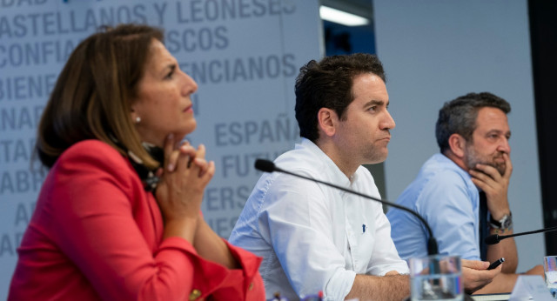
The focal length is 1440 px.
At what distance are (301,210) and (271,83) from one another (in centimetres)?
408

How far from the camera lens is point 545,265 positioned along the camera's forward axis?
3.95 meters

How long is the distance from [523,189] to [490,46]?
2.84ft

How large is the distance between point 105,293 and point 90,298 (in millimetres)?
105

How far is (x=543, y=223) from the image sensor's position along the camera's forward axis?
8.57 meters

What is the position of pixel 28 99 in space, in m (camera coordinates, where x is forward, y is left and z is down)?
(8.29, 1.44, -0.29)

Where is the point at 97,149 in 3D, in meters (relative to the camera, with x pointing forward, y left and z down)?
(2.75, 0.34, 0.00)

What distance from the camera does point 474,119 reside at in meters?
6.55

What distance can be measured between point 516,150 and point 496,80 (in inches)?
17.0

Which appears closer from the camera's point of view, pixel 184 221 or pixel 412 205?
pixel 184 221

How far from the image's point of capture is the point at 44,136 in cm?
291

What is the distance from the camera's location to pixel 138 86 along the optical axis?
9.86ft

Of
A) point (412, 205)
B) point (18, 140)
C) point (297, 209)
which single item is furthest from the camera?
point (18, 140)

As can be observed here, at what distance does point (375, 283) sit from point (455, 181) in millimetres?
2055

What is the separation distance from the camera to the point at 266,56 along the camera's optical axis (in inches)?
323

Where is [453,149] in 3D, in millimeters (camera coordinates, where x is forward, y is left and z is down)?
(6549, -797, -6)

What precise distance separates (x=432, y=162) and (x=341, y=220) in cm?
189

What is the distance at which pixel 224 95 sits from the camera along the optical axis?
8.19 m

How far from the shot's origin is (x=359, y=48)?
8.75 meters

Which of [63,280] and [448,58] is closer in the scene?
[63,280]

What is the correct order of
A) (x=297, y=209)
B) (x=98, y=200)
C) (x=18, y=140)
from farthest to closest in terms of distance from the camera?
(x=18, y=140) → (x=297, y=209) → (x=98, y=200)

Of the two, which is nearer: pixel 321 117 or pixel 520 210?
pixel 321 117

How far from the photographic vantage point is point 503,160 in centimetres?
651
